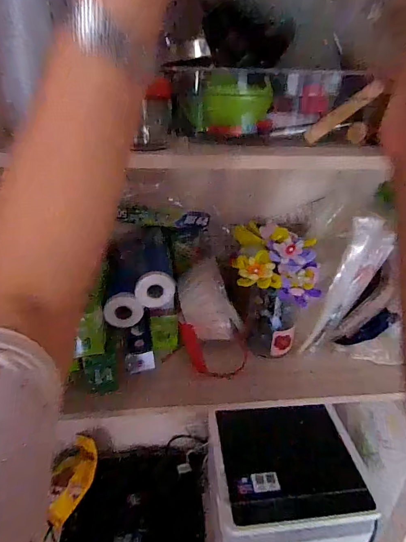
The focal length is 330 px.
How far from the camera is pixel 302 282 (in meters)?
0.555

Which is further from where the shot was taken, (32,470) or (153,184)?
(153,184)

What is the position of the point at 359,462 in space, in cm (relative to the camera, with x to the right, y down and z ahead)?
(40.7, 49.5, 90.1)

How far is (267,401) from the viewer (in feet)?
2.901

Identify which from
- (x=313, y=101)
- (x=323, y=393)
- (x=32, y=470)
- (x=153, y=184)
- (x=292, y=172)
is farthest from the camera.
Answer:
(x=323, y=393)

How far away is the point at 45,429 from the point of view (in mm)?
202

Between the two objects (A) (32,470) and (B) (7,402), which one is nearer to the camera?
(B) (7,402)

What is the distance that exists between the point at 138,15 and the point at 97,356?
522 mm

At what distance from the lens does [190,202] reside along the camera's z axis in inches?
28.66

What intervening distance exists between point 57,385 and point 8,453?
0.141ft

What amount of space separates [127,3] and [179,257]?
22.34 inches

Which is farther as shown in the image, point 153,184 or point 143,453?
point 143,453

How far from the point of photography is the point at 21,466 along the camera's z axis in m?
0.185

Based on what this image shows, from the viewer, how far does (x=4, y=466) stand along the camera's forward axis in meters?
0.174

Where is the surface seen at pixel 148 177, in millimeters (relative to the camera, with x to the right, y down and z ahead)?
(-113, -197, 671)

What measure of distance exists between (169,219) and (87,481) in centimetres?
79.1

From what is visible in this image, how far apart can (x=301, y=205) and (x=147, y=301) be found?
0.443 metres

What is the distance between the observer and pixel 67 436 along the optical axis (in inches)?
38.95

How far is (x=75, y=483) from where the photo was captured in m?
0.954

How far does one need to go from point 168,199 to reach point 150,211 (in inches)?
1.95

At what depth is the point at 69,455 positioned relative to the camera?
3.222 ft

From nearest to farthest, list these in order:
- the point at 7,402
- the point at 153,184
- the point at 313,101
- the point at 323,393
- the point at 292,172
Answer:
the point at 7,402
the point at 313,101
the point at 153,184
the point at 292,172
the point at 323,393

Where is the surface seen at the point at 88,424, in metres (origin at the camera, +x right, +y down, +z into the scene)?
(-0.348, 0.462, 1.033)
